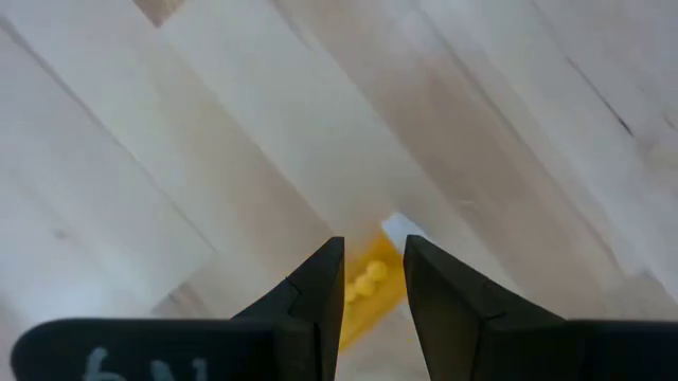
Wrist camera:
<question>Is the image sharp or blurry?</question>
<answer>Blurry</answer>
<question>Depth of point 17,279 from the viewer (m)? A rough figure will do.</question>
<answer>Roughly 0.15 m.</answer>
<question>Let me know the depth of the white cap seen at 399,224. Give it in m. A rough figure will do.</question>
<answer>Roughly 0.13 m.</answer>
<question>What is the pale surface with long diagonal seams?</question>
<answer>A wooden plank floor or tabletop</answer>
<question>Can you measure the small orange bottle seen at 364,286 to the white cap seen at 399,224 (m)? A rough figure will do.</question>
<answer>Roughly 0.03 m.</answer>
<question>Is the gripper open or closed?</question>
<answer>Partly open</answer>
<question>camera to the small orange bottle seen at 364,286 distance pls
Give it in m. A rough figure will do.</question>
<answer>Roughly 0.14 m.</answer>
